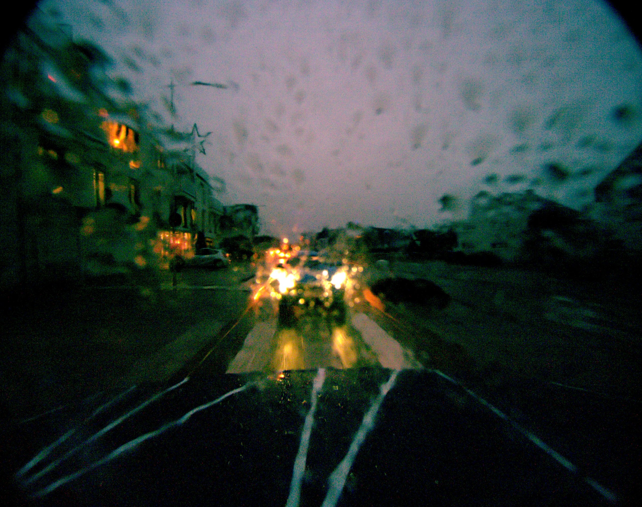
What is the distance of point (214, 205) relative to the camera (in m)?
28.4

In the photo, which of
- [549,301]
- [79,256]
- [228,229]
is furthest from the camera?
[228,229]

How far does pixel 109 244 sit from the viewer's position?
1212 centimetres

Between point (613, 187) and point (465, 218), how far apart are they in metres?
15.1

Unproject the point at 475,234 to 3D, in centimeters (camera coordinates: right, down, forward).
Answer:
(2254, -317, 3314)

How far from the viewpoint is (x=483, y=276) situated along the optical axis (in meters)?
12.0

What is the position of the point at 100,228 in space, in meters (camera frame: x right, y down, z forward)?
(-11.31, -1.40, 11.49)

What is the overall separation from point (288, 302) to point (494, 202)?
117 ft

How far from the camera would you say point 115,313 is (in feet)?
18.6

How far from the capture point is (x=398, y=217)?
7.50 metres

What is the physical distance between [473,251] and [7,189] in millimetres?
42064

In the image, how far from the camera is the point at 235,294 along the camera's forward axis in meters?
8.11

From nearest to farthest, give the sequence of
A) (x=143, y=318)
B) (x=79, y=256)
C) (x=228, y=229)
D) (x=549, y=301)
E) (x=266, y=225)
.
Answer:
(x=143, y=318), (x=549, y=301), (x=79, y=256), (x=228, y=229), (x=266, y=225)

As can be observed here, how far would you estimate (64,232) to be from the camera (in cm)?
960

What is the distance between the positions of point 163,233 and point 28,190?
981 cm

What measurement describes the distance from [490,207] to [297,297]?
3570 centimetres

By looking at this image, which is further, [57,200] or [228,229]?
[228,229]

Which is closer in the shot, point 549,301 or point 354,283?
point 549,301

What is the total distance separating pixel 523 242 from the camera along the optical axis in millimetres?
27059

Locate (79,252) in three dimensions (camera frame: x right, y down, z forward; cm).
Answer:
(-927, -14, 860)

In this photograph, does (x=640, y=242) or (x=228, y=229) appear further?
(x=228, y=229)

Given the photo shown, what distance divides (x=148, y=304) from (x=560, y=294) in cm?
1286

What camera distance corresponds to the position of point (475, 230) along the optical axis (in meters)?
33.3
